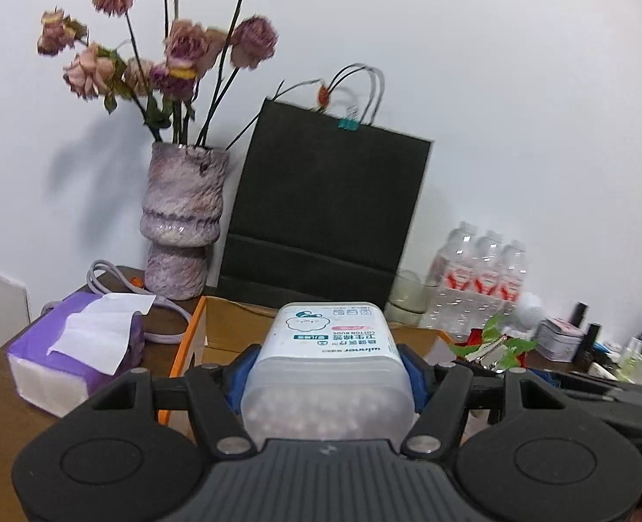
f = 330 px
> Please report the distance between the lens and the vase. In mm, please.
444
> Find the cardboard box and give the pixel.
(227, 327)
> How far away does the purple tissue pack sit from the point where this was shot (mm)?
206
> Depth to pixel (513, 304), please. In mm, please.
574
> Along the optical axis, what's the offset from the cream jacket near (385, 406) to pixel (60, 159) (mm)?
no cream jacket in view
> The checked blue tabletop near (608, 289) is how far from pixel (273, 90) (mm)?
checked blue tabletop not visible
